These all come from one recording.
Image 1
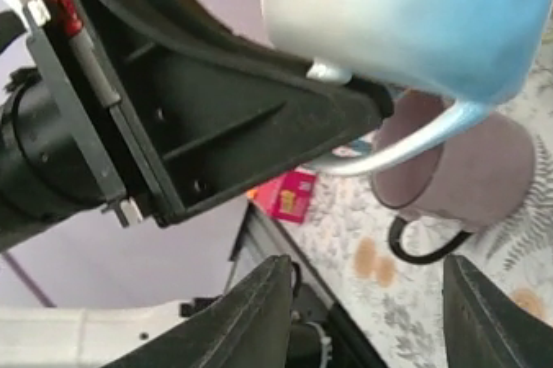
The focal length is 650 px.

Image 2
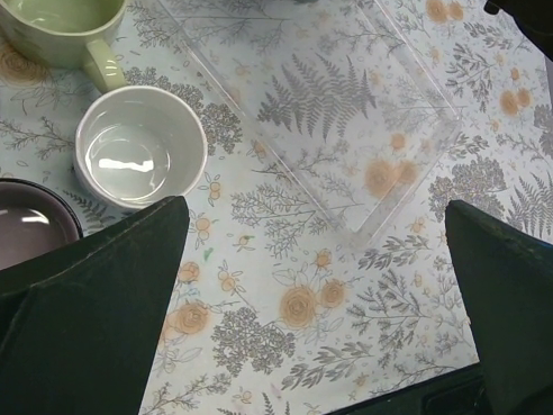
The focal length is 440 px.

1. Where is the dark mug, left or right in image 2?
left
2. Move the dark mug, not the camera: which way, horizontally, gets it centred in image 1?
left
